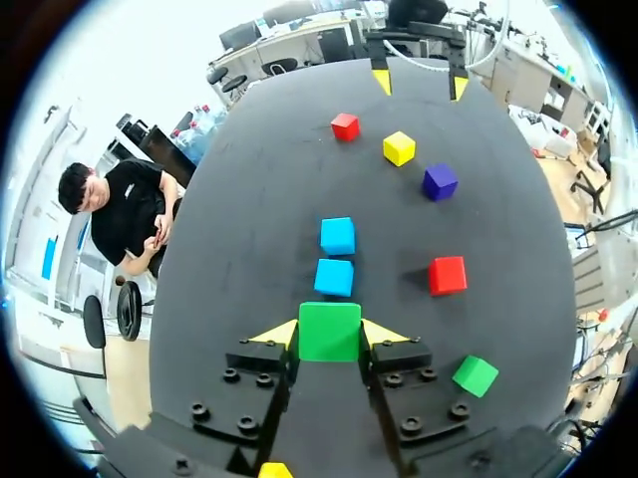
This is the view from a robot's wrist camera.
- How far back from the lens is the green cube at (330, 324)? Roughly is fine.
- 10 cm.
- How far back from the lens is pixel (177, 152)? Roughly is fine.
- 139 cm.
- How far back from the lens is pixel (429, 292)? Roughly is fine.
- 19 cm.
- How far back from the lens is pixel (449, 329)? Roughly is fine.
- 17 cm.
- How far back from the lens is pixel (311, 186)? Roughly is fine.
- 28 cm.
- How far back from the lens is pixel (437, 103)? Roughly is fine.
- 29 cm.
